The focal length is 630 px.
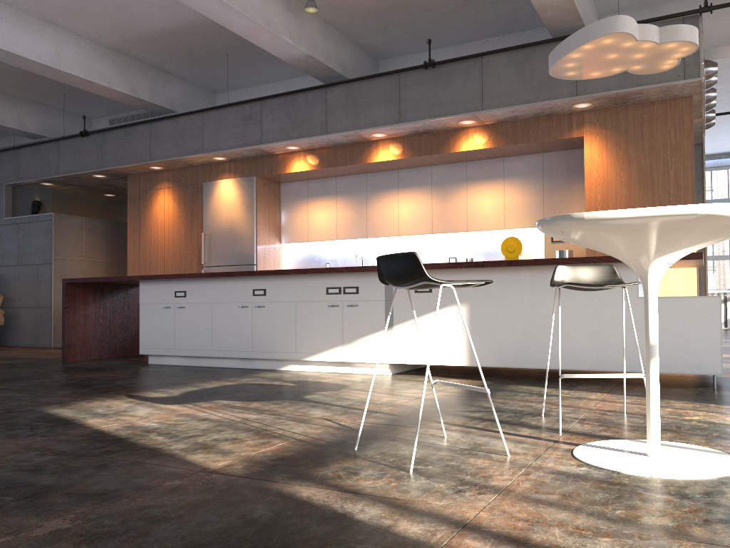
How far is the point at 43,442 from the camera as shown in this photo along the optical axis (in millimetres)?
2931

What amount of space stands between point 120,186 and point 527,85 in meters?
7.47

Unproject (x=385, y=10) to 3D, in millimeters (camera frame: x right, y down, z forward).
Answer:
(-78, -3154, 7182)

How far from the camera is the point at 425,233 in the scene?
8.30 meters

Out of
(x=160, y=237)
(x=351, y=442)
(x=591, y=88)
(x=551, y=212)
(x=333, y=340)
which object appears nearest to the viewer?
(x=351, y=442)

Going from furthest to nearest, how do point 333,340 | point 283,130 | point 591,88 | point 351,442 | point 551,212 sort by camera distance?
point 283,130
point 551,212
point 591,88
point 333,340
point 351,442

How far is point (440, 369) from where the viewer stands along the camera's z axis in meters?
5.97

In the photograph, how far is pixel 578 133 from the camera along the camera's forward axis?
22.7ft

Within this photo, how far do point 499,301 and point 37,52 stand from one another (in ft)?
20.1

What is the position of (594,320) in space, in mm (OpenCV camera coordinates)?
(1528, 243, 4767)

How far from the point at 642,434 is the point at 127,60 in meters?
8.12

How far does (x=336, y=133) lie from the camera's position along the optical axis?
25.3ft

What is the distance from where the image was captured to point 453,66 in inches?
278

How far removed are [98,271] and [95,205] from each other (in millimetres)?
1189

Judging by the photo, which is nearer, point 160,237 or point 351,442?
point 351,442

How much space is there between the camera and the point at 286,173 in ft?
28.5

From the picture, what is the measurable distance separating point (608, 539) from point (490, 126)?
6.27 m

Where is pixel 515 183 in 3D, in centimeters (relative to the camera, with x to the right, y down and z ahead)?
(152, -128, 777)

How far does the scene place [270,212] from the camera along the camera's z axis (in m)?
9.14

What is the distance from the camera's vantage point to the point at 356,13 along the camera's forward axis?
23.8ft

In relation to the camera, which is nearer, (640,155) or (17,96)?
(640,155)

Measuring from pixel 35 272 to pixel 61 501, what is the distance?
9504mm

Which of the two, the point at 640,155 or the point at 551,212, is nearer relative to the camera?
the point at 640,155
